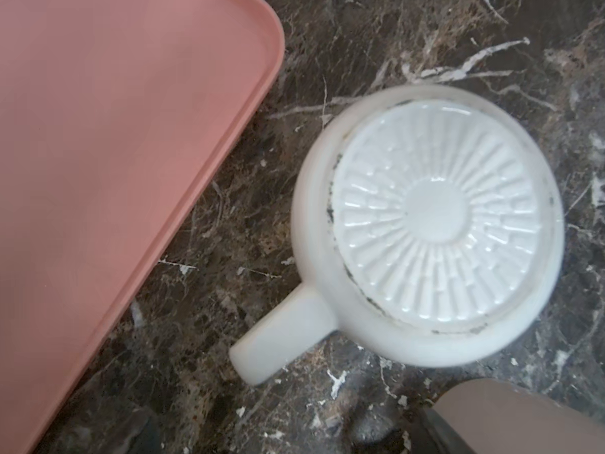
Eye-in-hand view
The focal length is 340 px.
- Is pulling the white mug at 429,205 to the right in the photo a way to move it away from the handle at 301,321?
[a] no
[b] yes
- [b]
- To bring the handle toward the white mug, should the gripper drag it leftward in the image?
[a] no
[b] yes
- [a]
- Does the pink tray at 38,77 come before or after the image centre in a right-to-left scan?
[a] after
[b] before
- [a]
